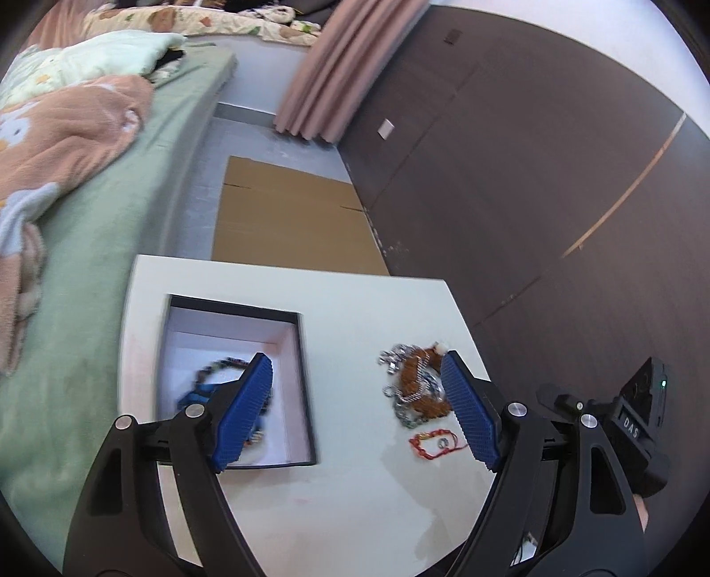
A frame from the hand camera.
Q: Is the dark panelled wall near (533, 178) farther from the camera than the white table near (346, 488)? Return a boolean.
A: True
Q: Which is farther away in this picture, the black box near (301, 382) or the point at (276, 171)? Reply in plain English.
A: Between the black box near (301, 382) and the point at (276, 171), the greater distance from the camera belongs to the point at (276, 171).
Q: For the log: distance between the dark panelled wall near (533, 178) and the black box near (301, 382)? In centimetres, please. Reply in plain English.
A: The dark panelled wall near (533, 178) and the black box near (301, 382) sit about 78.0 centimetres from each other.
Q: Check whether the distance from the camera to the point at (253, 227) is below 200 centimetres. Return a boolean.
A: True
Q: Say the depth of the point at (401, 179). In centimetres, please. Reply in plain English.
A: From the viewpoint of this photo, the point at (401, 179) is 108.8 centimetres away.
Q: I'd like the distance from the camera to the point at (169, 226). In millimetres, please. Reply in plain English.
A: From where the picture was taken, the point at (169, 226) is about 459 millimetres away.
